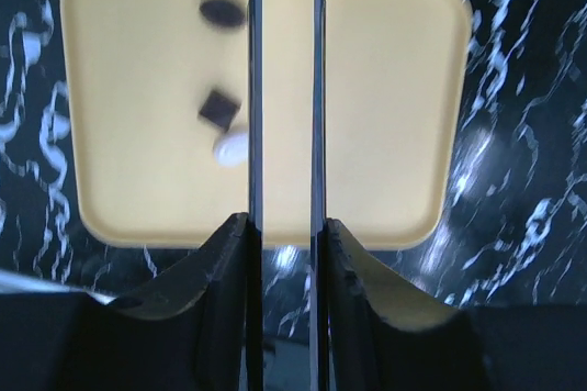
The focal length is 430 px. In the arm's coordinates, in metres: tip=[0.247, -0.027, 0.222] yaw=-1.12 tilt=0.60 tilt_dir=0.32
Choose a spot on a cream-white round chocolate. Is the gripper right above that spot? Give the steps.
Cream-white round chocolate: at (230, 149)
Where the gripper would land: (268, 123)
Error right in the image: about -0.031 m
Error up in the image: about -0.020 m
Image right, in the arm's axes = (cos(yaw), sin(yaw)) = (cos(-1.12), sin(-1.12)) = (0.436, -0.900)
Image up, in the arm's axes = (-sin(yaw), cos(yaw)) = (0.900, 0.436)
Move = error right * image right + error up * image up = -0.031 * (0.436, -0.900) + (-0.020) * (0.900, 0.436) = (-0.032, 0.019) m
Goal = tip + move = (0.247, -0.027) + (-0.032, 0.019) = (0.215, -0.008) m
Distance to move = sqrt((-0.032)^2 + 0.019^2) = 0.037 m
Lined up (within 0.02 m)? 0.037 >= 0.02, so no
